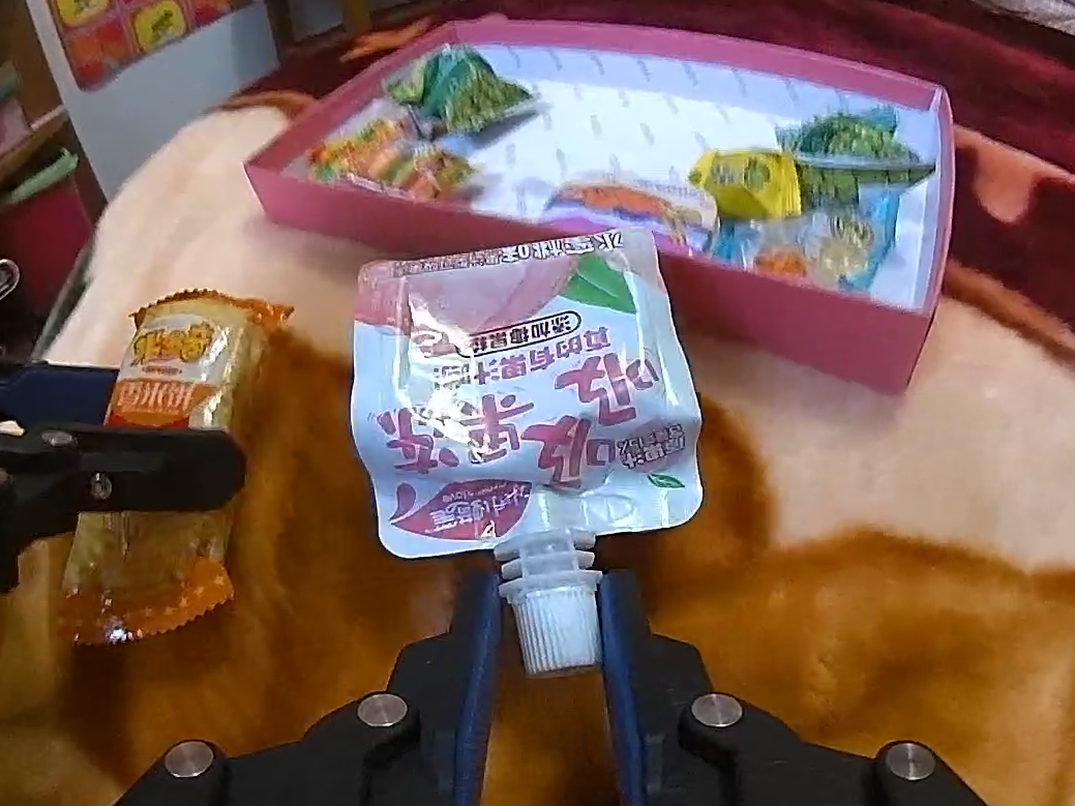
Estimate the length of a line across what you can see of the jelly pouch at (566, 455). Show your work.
Real size: about 6.7 cm
Endpoints: (369, 482), (699, 437)
Apparent size = sqrt((699 - 369)^2 + (482 - 437)^2) = 333 px
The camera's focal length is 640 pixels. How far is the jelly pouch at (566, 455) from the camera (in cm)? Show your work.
Distance from the camera = focal length * real size / apparent size = 640 * 6.7 / 333 = 12.9 cm
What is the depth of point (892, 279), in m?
0.193
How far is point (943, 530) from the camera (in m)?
0.141
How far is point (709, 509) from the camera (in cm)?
15.8
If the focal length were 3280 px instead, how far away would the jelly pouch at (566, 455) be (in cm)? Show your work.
Distance from the camera = focal length * real size / apparent size = 3280 * 6.7 / 333 = 66.0 cm
